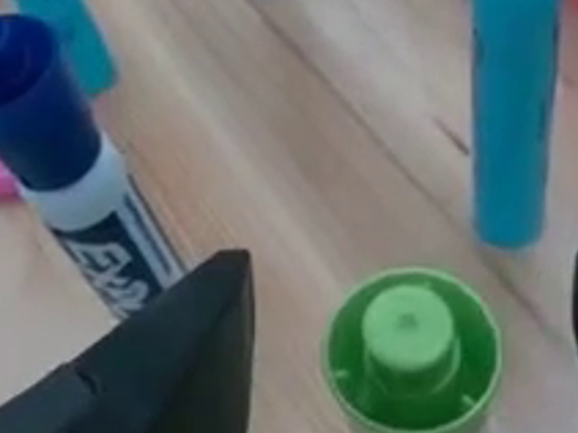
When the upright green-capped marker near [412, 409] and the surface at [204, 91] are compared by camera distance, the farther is the surface at [204, 91].
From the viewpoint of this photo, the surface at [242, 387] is 9.8 centimetres away.
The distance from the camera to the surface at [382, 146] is 24.6 centimetres.
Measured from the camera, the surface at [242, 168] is 25.1 centimetres away.
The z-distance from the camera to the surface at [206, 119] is 26.2 centimetres.
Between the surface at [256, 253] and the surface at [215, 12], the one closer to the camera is the surface at [256, 253].
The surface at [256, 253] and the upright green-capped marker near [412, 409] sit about 14.7 centimetres from each other.
